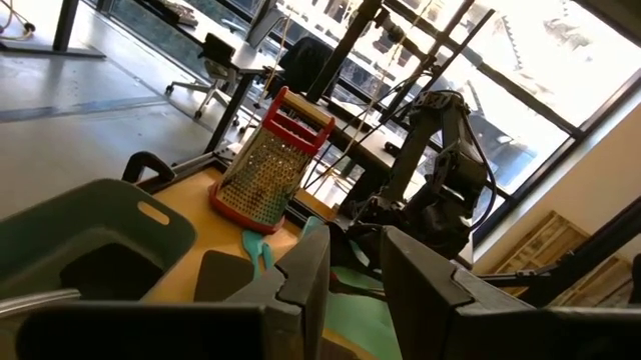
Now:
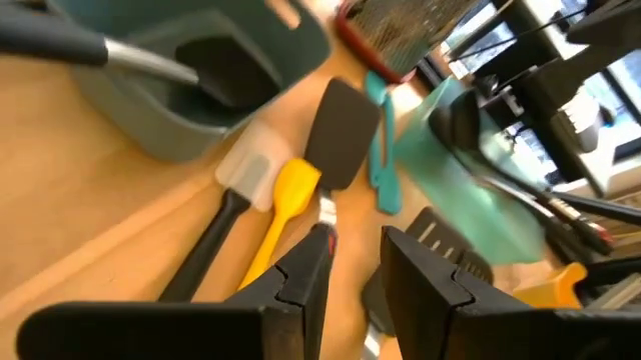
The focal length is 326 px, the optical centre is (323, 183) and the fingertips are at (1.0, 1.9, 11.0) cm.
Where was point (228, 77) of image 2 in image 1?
[113, 279]
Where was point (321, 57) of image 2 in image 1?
[190, 240]
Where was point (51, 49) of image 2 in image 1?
out of view
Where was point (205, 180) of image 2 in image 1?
out of view
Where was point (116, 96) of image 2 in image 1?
out of view
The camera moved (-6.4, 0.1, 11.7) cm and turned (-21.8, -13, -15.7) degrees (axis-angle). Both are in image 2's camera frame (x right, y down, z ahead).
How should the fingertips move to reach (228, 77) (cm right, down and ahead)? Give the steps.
In image 1: (113, 279)
Lens distortion: small
Without the rotation = (113, 279) rotated by (21.8, 13, 15.7) degrees = (207, 106)
Parallax in y = 106 − 77 = 29 px
Pixels from centre = 106 − 183 = -77 px
Depth = (focal length × move down − pixels from centre × move ahead) / parallax = (326 × 0.1 − (-77) × 11.7) / 29 = (32.6 − (-900.9)) / 29 = 933.5 / 29 = 32.2 cm
Right of the camera = (x − centre x) × depth / focal length = (228 − 323) × 32.2 / 326 = -9.4 cm
Down from the camera = (y − centre y) × depth / focal length = (77 − 183) × 32.2 / 326 = -10.5 cm
Offset = (right, down, depth) − fingertips = (-9.4, -10.5, 32.2) − (1.0, 1.9, 11.0) = (-10.4, -12.4, 21.2) cm
Would the fingertips close on that exact spot? no
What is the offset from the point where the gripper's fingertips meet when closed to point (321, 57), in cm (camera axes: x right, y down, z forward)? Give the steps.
In image 1: (190, 240)
Lens distortion: small
Without the rotation = (190, 240) rotated by (21.8, 13, 15.7) degrees = (275, 89)
Parallax in x = 275 − 321 = -46 px
Pixels from centre = 275 − 323 = -48 px
Depth = (focal length × move right − pixels from centre × move ahead) / parallax = (326 × (-6.4) − (-48) × 11.7) / (-46) = (-2086.4 − (-561.6)) / (-46) = -1524.8 / (-46) = 33.1 cm
Right of the camera ≈ -0.3 cm
Down from the camera ≈ -12.9 cm
Offset = (right, down, depth) − fingertips = (-0.3, -12.9, 33.1) − (1.0, 1.9, 11.0) = (-1.3, -14.8, 22.1) cm
Would the fingertips close on that exact spot? no
